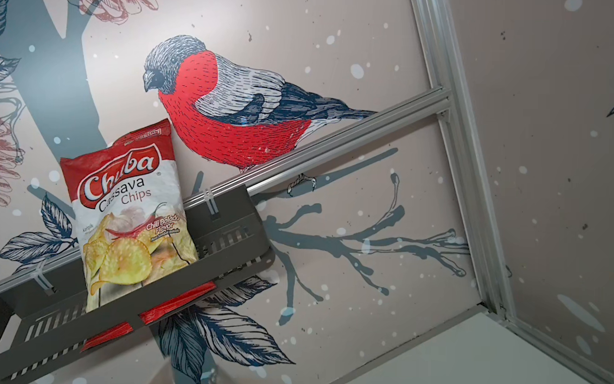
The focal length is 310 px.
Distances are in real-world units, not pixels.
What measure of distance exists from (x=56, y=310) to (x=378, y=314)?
60.0 centimetres

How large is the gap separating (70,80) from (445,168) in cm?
70.8

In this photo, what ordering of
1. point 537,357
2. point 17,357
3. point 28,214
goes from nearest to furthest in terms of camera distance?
point 17,357
point 28,214
point 537,357

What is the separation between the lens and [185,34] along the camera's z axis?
1.589 feet

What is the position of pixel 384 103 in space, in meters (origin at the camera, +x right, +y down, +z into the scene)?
(0.139, -0.154, 0.617)

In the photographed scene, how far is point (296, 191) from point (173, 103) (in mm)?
267

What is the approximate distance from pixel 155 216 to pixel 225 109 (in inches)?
8.59

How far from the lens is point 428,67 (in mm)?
613

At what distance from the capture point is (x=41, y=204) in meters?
0.450

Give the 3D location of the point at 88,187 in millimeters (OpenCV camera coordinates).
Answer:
(-334, -6, 428)

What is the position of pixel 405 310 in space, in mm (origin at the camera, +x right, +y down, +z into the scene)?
(201, 235, 711)

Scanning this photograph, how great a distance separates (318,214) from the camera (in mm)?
627

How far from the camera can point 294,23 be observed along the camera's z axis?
53.6cm

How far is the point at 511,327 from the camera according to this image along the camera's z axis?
0.658 m

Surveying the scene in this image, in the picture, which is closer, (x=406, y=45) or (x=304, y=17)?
(x=304, y=17)

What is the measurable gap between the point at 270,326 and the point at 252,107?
402 mm

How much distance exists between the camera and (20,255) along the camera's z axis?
1.476 feet

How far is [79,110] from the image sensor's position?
17.64 inches

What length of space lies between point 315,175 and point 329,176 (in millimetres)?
28

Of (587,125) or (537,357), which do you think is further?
(537,357)

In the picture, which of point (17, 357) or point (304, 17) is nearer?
point (17, 357)

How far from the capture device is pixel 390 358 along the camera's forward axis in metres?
0.656

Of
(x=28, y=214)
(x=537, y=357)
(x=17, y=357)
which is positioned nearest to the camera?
(x=17, y=357)
